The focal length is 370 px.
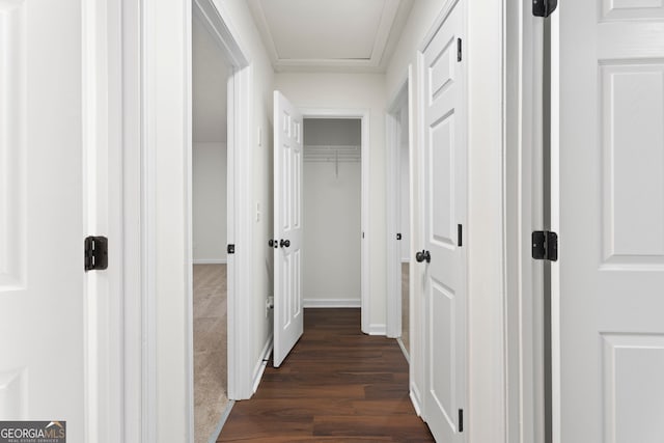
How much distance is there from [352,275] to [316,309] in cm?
63

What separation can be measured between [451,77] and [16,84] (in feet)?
5.23

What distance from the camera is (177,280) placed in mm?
1379

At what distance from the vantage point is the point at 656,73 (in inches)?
43.1

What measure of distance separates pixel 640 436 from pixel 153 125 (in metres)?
1.72

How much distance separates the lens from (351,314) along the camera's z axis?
4.45 m

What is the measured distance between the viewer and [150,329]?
111 centimetres

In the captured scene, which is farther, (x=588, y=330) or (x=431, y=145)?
(x=431, y=145)

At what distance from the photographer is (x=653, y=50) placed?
109 centimetres

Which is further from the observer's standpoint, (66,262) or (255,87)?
(255,87)

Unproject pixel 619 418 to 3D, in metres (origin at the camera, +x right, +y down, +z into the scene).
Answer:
(0.85, 0.58, 1.10)

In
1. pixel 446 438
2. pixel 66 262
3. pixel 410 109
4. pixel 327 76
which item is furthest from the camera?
pixel 327 76

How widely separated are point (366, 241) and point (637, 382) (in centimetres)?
267

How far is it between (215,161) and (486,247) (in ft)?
24.5

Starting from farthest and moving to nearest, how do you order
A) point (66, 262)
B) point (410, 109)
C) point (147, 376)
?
point (410, 109)
point (147, 376)
point (66, 262)

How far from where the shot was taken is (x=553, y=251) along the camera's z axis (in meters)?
1.12

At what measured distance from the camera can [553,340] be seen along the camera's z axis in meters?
1.15

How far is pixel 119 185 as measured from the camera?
3.36ft

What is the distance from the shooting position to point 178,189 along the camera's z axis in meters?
1.39

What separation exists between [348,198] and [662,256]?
155 inches

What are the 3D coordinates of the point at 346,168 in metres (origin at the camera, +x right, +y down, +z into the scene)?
(0.19, -0.70, 4.93)

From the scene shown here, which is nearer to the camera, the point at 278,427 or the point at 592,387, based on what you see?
the point at 592,387

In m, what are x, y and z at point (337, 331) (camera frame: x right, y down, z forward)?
(0.06, 1.12, 3.81)
